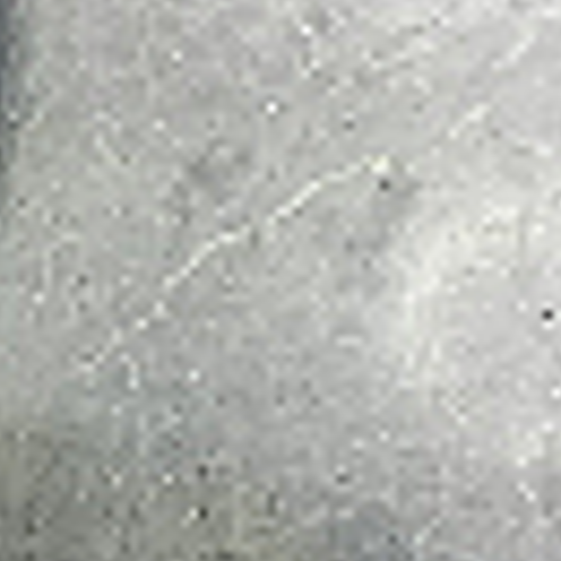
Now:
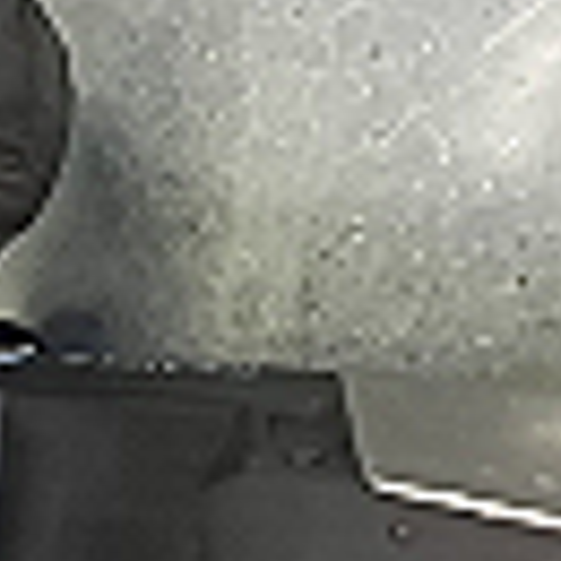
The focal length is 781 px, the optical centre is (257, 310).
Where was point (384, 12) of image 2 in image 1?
[89, 248]
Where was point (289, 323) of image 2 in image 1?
[12, 542]
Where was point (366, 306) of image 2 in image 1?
[77, 528]
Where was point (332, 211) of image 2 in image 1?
[48, 430]
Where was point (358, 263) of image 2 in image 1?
[70, 484]
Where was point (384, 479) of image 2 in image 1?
out of view
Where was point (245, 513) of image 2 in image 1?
out of view
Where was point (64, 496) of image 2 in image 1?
out of view
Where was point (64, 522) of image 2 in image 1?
out of view
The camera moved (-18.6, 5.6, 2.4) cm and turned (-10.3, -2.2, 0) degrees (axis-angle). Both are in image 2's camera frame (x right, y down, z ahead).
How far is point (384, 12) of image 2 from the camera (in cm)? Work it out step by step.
In image 1: (89, 248)
Lens distortion: small
Corrected for the turn = (89, 248) rotated by (10.3, 2.2, 0) degrees = (115, 104)
Shift in x = 115 − 384 = -269 px
Pixels from centre = 115 − 257 = -142 px
Depth = (focal length × move right − pixels from centre × move ahead) / shift = (781 × (-18.6) − (-142) × 2.4) / (-269) = (-14526.6 − (-340.8)) / (-269) = -14185.8 / (-269) = 52.7 cm
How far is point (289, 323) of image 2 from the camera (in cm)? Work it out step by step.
In image 1: (12, 542)
Lens distortion: small
Corrected for the turn = (12, 542) rotated by (10.3, 2.2, 0) degrees = (53, 394)
Shift in x = 53 − 289 = -236 px
Pixels from centre = 53 − 257 = -204 px
Depth = (focal length × move right − pixels from centre × move ahead) / shift = (781 × (-18.6) − (-204) × 2.4) / (-236) = (-14526.6 − (-489.6)) / (-236) = -14037 / (-236) = 59.5 cm
